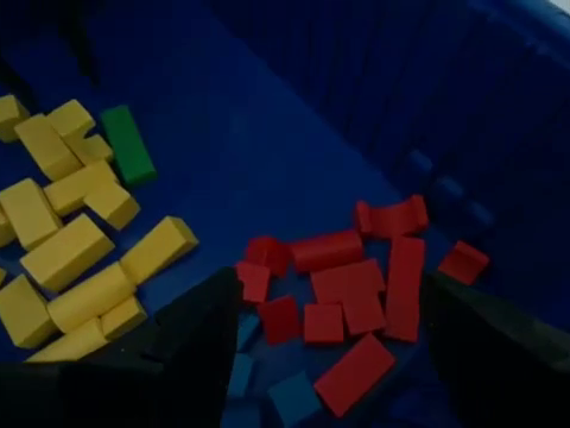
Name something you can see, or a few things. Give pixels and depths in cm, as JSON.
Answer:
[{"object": "red blocks", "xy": [346, 293], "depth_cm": 32.7}]

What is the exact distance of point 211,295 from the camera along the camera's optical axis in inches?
3.26

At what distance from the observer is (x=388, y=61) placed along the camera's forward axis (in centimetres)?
28.7

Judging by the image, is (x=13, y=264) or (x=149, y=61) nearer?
(x=13, y=264)

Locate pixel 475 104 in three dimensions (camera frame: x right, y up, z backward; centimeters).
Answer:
(12.5, 7.2, -25.0)

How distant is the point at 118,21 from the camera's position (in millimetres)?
454

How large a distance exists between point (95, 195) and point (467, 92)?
0.304 m

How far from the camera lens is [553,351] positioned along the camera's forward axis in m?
0.060

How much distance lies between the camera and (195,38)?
0.450m

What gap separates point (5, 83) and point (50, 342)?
7.84 inches

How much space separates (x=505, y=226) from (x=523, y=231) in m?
0.015

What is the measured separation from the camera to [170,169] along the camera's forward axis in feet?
1.258

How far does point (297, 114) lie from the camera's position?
1.351 feet

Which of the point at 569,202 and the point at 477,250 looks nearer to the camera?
the point at 569,202

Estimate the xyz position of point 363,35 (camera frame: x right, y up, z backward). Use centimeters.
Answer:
(6.0, 13.6, -29.1)

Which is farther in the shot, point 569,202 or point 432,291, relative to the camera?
point 569,202

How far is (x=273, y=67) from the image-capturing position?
1.401 feet

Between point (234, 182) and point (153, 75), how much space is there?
162mm
